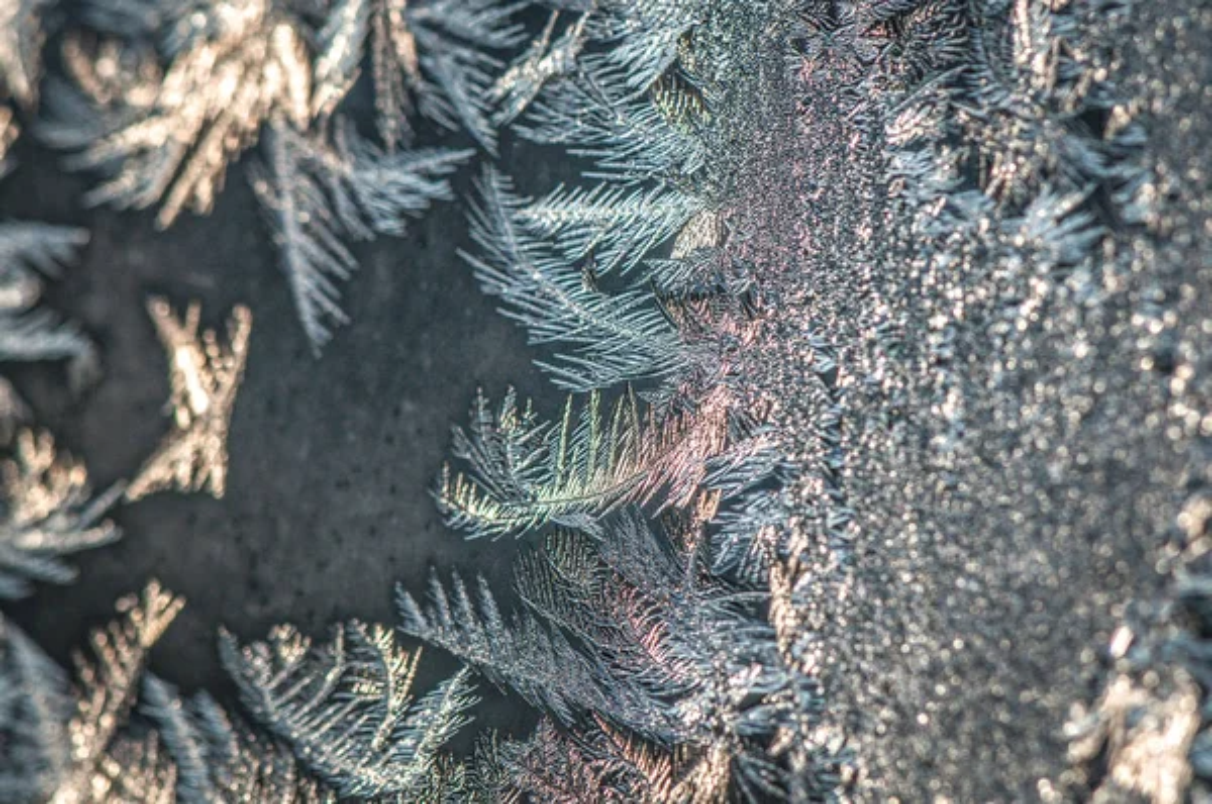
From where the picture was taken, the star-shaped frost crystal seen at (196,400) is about 71 millimetres away.
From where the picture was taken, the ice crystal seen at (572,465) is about 87 millimetres away.
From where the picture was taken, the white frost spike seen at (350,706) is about 79 millimetres away.
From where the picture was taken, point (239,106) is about 69 millimetres away.
